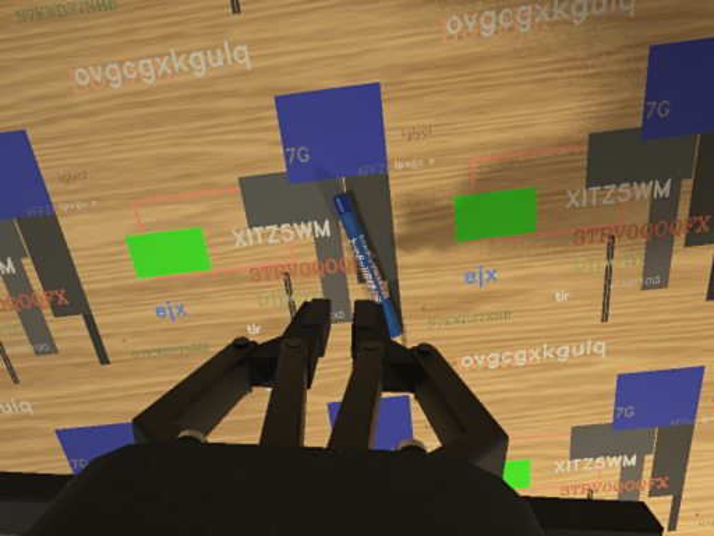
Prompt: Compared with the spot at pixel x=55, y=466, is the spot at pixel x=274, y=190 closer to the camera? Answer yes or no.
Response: Yes

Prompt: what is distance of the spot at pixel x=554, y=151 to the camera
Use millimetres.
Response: 193mm

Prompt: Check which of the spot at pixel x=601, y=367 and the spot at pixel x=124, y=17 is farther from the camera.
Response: The spot at pixel x=601, y=367

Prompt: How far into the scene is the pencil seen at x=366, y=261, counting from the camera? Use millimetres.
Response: 204mm

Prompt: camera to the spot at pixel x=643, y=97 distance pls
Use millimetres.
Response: 185mm

